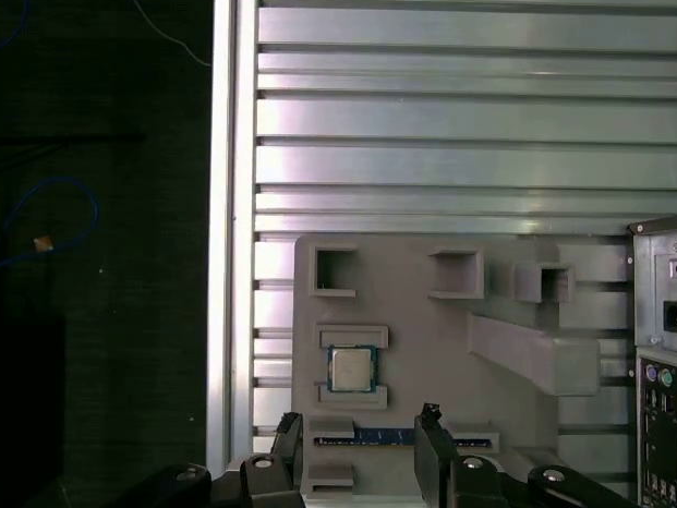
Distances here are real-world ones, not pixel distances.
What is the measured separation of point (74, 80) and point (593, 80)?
134.5cm

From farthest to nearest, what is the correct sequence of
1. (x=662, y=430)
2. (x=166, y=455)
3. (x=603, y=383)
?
(x=166, y=455) > (x=603, y=383) > (x=662, y=430)

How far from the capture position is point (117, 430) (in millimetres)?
1184

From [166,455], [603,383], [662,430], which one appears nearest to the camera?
[662,430]

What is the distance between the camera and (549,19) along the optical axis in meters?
0.374

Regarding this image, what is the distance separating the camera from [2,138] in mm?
1112

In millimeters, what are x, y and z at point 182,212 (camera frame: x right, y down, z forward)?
(-439, -118, 1213)

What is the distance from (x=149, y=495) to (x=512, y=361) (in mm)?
234

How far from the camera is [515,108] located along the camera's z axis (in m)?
0.370

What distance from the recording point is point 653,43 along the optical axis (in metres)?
0.375

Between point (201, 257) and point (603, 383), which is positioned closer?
point (603, 383)

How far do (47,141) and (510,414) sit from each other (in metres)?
1.244

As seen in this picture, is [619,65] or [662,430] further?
[619,65]

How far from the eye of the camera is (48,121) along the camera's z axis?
1220 millimetres

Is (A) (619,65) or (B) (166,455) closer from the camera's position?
(A) (619,65)

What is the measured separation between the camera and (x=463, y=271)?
341 millimetres

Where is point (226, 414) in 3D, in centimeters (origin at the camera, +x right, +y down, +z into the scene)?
(-9.3, 13.4, 35.4)

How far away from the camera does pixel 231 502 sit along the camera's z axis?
10.0 centimetres

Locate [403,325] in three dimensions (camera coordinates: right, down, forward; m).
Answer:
(0.053, 0.058, 0.352)

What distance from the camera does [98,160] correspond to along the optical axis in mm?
1218

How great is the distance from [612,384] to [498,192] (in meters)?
0.188

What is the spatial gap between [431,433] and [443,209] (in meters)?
0.254

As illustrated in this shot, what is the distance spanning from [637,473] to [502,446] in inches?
4.40
